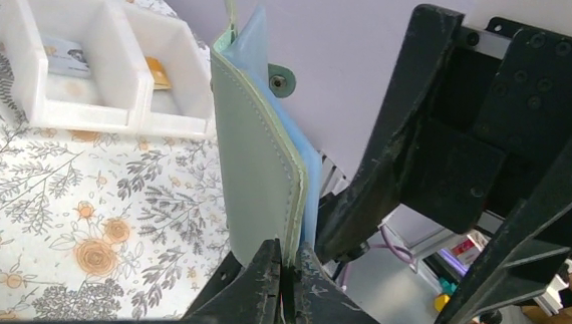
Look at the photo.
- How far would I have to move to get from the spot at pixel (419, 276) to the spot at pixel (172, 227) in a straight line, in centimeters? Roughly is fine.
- 56 centimeters
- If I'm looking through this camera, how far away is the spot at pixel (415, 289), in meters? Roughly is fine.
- 0.82 meters
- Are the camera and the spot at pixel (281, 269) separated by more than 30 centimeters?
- no
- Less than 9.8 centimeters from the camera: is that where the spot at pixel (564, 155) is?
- no
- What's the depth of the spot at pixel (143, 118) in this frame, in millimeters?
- 532 millimeters
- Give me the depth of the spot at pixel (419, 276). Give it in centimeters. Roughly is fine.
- 87 centimeters
